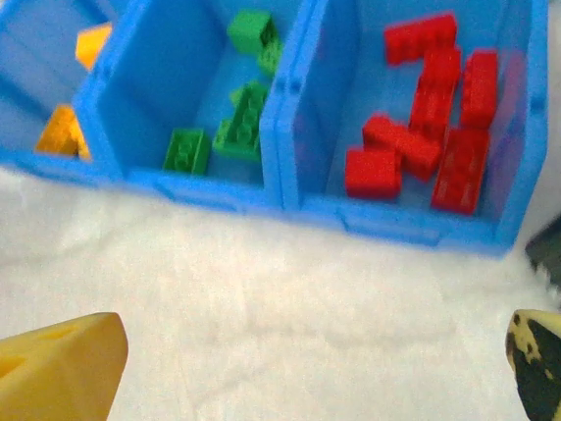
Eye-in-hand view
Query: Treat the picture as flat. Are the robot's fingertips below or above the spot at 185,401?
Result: above
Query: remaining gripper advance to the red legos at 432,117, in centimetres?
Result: 24.3
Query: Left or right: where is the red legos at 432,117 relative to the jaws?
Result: right
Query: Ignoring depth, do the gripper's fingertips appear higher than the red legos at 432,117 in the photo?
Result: no
